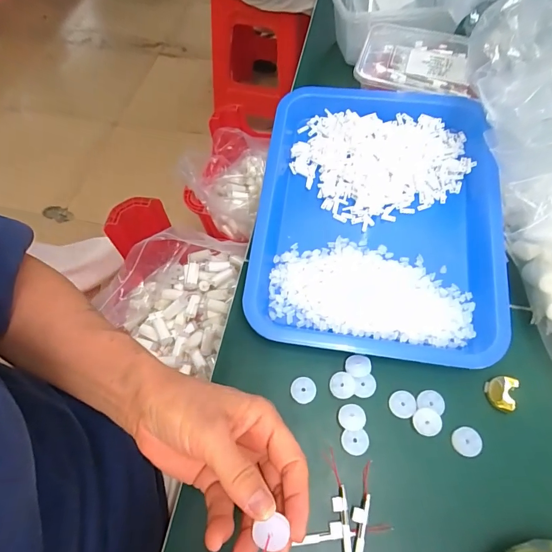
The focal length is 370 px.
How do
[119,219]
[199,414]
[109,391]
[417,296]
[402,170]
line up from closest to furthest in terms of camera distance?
1. [199,414]
2. [109,391]
3. [417,296]
4. [402,170]
5. [119,219]

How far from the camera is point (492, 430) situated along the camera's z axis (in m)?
0.29

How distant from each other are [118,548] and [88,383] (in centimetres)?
16.3

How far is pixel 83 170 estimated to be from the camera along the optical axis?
5.355ft

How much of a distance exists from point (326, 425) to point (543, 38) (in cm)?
43.3

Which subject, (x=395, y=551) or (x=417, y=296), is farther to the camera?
(x=417, y=296)

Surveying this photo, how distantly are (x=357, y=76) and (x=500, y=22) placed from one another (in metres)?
0.15

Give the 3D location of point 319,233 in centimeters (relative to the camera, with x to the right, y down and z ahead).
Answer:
(4.3, -4.3, 36.7)

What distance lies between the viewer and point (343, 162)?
37.9 centimetres

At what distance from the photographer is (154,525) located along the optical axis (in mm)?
354

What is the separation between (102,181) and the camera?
1642 mm

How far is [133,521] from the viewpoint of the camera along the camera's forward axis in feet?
1.11

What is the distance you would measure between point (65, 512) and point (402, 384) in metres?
0.28

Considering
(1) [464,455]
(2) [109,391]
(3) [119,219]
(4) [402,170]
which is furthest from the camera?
(3) [119,219]

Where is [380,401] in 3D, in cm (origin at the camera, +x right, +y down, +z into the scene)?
(8.6, 10.3, 30.4)

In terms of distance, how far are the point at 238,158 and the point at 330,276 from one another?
2.340 ft

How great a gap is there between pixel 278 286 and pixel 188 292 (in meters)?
0.39

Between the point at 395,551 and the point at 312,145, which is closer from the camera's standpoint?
the point at 395,551

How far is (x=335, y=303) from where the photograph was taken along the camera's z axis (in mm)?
332

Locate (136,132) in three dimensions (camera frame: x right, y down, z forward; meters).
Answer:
(-0.592, -0.605, 1.563)

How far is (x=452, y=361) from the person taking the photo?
0.978 feet

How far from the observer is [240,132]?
0.92 meters

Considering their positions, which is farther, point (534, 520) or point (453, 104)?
point (453, 104)
